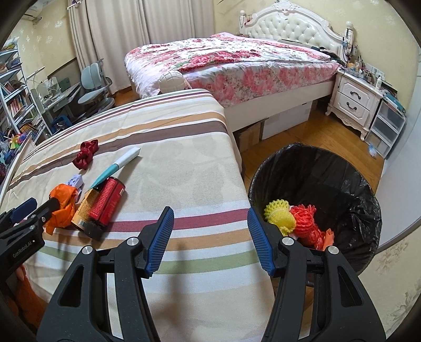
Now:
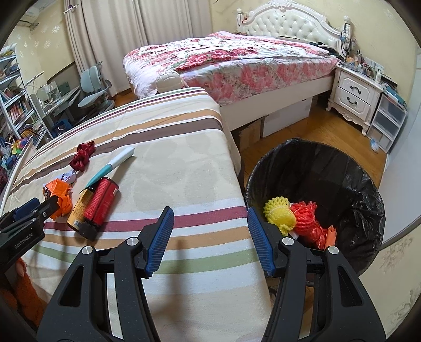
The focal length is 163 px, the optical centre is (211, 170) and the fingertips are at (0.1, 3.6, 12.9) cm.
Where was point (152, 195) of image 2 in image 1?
[159, 196]
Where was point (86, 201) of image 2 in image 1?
[91, 201]
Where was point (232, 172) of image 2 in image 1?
[238, 175]
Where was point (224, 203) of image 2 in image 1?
[231, 205]
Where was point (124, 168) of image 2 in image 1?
[130, 168]
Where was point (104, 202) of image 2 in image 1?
[111, 202]
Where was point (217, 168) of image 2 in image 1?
[223, 171]
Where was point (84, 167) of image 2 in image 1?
[87, 166]
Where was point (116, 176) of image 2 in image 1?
[122, 176]
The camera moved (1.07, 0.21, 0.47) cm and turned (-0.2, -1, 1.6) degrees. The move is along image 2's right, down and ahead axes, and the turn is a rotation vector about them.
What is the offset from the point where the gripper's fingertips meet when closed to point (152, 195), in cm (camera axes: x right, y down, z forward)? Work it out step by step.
In image 1: (159, 196)
Lens distortion: too large to triangulate
Depth ≈ 16.2 cm
Right of the camera ≈ -6.2 cm
Down from the camera ≈ 2.7 cm
Offset = (right, down, depth) - fingertips = (-6.2, 2.7, 16.2) - (0.1, 3.6, 12.9) = (-6.3, -0.9, 3.3) cm
Between the fingers? no
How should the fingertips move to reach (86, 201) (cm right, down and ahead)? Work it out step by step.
In image 1: (91, 201)
Lens distortion: too large to triangulate
Depth ≈ 14.0 cm
Right of the camera ≈ -14.0 cm
Down from the camera ≈ 3.6 cm
Offset = (right, down, depth) - fingertips = (-14.0, 3.6, 14.0) - (0.1, 3.6, 12.9) = (-14.1, 0.0, 1.1) cm
Between the fingers? no
